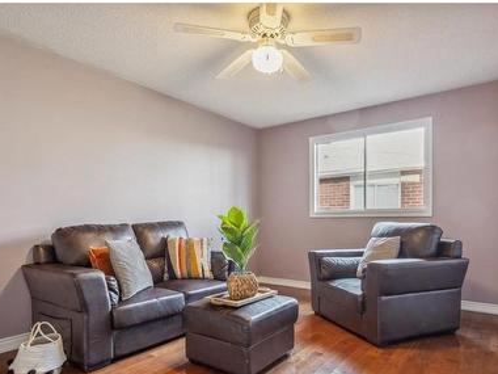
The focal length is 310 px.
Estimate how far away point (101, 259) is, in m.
2.504
